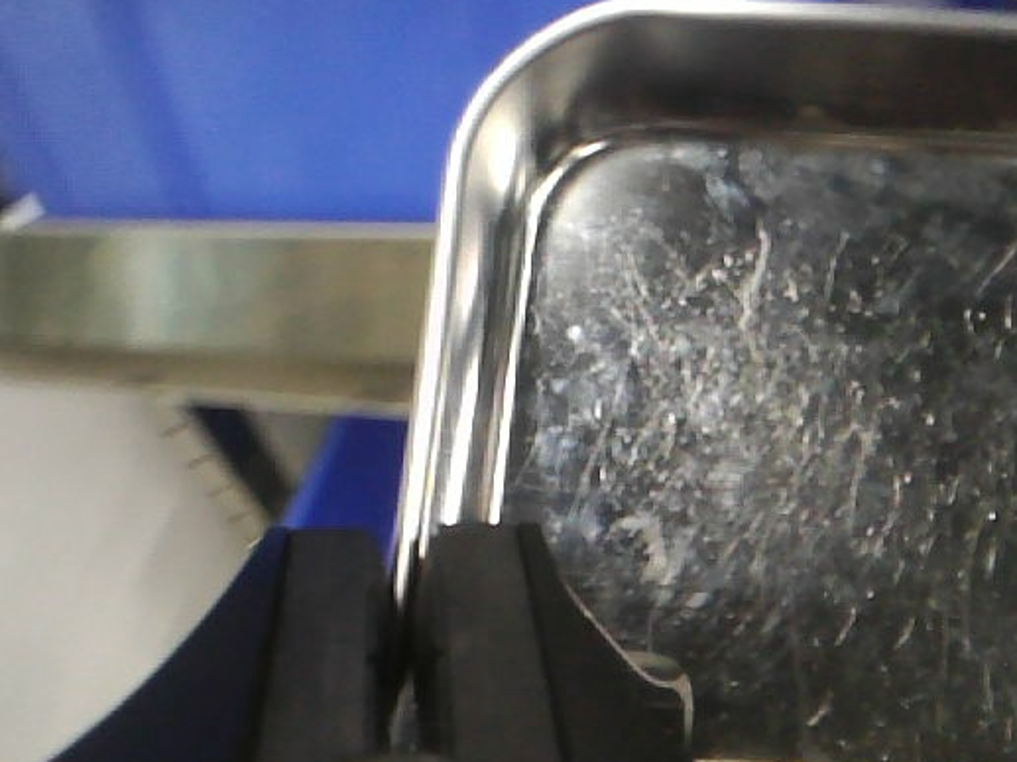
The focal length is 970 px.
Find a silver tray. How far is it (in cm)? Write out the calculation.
Pixel: (730, 349)
Edges: (717, 0), (717, 759)
Apparent size = 759 - 0 = 759 px
Physical size ≈ 10.5 cm
Distance from the camera = focal length × physical size / apparent size = 970 × 10.5 / 759 = 13.4 cm
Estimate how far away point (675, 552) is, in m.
0.134
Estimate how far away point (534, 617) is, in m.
0.087
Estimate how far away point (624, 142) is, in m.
0.130
